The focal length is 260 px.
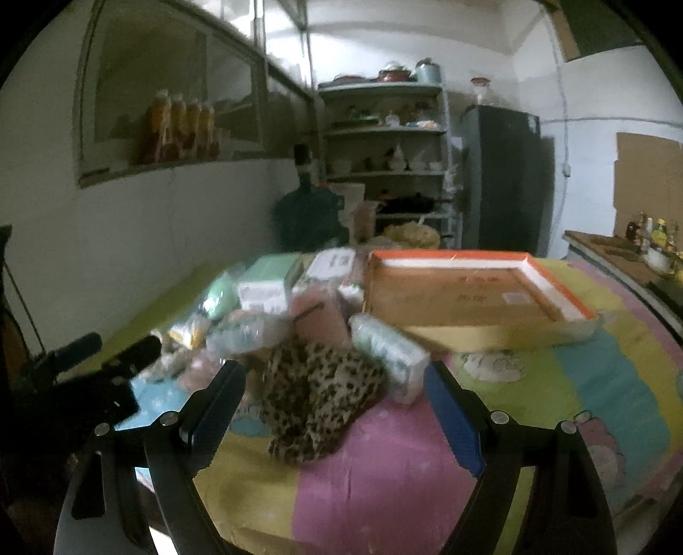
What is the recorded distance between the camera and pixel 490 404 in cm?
18.2

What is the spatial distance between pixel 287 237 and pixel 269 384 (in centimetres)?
101.4

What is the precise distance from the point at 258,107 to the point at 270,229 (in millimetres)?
683

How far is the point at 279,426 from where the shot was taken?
166mm

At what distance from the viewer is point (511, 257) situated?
1.320 feet

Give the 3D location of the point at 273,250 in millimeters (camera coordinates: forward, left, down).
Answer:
(1075, 264, -170)

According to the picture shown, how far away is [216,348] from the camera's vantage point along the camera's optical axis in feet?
0.695

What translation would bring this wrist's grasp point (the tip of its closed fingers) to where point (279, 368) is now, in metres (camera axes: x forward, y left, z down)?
(0.064, 0.045, 0.023)

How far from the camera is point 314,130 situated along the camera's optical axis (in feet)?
5.879

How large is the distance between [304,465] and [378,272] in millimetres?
331

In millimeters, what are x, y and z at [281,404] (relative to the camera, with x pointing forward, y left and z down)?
(177, 40, 83)

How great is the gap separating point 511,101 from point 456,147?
86.1 centimetres

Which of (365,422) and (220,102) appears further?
(220,102)

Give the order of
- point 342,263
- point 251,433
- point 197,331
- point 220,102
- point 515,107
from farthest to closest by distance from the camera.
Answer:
point 515,107 > point 220,102 > point 342,263 > point 197,331 > point 251,433

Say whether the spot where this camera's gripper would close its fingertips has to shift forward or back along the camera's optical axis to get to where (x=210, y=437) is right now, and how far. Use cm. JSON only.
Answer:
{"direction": "back", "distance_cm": 5.6}

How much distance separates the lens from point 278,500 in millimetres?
134

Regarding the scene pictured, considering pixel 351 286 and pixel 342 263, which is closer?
pixel 351 286

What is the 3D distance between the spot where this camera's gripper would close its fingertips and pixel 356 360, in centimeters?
7.5

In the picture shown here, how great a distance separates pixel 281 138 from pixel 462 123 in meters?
1.521

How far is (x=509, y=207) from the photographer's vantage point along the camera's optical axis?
1617 millimetres

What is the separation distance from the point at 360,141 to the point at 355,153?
12.3 cm

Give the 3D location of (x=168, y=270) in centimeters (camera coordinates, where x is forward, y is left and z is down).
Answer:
(48.8, 36.4, -4.5)

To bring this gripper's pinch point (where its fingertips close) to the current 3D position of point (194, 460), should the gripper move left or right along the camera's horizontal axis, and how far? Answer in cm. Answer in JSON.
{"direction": "left", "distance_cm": 4.5}

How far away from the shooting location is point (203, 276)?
1.742 ft

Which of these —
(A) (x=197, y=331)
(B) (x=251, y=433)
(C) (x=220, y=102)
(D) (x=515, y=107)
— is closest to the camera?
(B) (x=251, y=433)

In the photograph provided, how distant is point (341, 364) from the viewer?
19.4 cm

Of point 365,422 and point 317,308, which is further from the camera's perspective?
point 317,308
